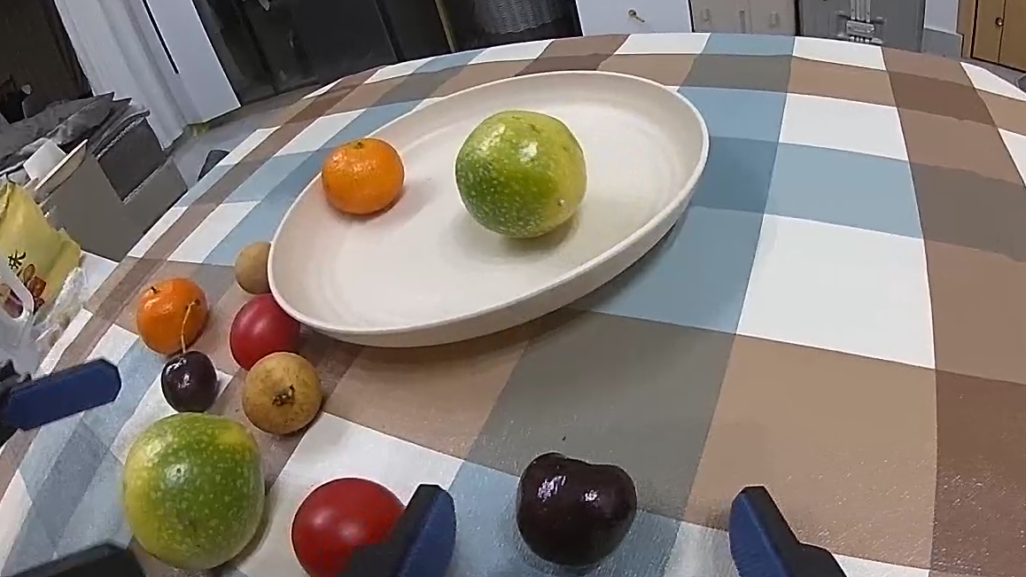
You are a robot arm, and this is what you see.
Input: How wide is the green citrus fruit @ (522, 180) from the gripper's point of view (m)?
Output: 0.051 meters.
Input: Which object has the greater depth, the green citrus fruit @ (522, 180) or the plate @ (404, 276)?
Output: The plate.
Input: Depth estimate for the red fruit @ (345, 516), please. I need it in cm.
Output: 12.8 centimeters.
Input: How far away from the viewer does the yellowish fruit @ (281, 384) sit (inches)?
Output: 6.7 inches.
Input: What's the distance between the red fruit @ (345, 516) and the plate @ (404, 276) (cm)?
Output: 13.1 centimeters.
